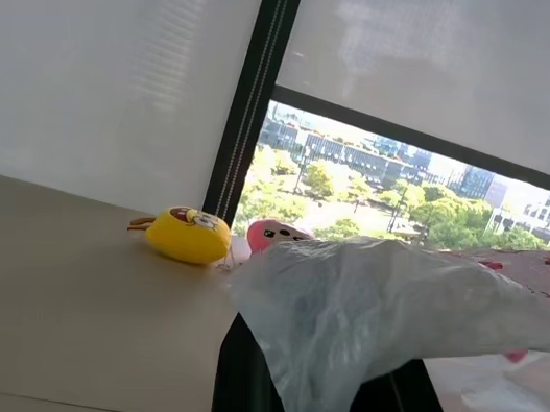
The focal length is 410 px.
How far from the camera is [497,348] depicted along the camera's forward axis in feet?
0.248

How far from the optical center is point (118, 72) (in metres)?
0.700

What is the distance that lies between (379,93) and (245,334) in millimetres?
852

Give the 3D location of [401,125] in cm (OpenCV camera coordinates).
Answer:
(26.2, -16.7, 87.4)

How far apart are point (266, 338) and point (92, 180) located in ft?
2.443

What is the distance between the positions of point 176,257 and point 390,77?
1.952 feet

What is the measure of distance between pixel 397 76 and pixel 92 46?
1.871 feet

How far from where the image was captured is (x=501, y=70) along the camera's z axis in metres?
0.857

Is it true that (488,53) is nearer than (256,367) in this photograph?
No

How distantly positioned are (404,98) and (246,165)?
351 millimetres

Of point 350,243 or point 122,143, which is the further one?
point 122,143

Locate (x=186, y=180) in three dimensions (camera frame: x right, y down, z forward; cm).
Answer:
(-17.0, -4.8, 78.9)

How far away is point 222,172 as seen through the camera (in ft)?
2.659

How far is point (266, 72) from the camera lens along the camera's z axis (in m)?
0.788

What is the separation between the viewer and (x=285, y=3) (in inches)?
29.65

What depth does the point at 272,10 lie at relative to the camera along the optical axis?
2.458ft

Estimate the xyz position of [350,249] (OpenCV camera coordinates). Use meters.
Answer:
(0.015, 0.009, 0.082)

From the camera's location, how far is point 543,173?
950 millimetres

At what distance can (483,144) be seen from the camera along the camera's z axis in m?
0.899

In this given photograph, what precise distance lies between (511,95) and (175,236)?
76.8 centimetres
